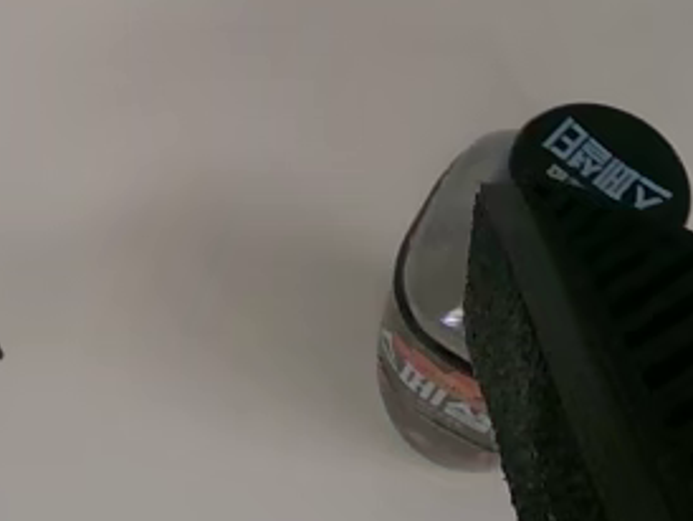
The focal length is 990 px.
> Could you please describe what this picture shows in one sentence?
A clear bottle with a black cap and a partly red label sits on a plain pale surface, partly hidden behind a black gripper pad.
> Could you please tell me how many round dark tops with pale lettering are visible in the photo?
Just one
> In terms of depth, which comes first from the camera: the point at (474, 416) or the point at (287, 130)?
The point at (474, 416).
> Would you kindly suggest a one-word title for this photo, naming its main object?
Bottle
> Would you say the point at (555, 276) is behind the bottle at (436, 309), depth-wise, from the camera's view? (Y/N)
N.
